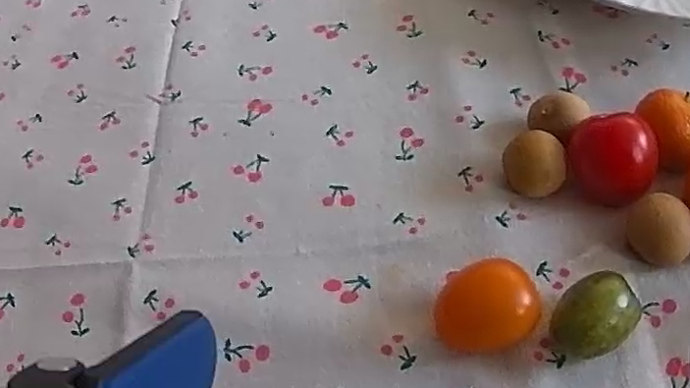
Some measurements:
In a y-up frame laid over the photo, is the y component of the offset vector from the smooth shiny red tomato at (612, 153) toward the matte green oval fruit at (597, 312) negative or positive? Negative
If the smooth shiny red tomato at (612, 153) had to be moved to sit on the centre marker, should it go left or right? Left
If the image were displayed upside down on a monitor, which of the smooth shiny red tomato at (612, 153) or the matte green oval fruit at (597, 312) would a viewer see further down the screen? The smooth shiny red tomato
